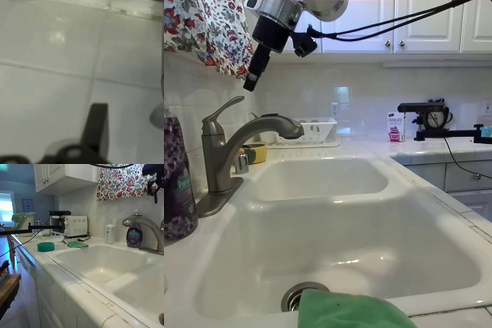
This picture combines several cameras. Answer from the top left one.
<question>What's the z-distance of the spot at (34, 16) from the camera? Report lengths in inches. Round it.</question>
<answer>Maybe 16in.</answer>
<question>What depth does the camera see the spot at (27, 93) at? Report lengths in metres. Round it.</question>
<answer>That's 0.35m.</answer>
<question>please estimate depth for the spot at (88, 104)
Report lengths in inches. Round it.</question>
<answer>About 13in.</answer>
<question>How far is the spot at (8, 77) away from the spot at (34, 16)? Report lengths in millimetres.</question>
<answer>My estimate is 93mm.</answer>
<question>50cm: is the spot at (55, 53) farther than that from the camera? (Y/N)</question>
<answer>N.</answer>
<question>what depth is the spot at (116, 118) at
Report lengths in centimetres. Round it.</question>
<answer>Roughly 33cm from the viewpoint.</answer>
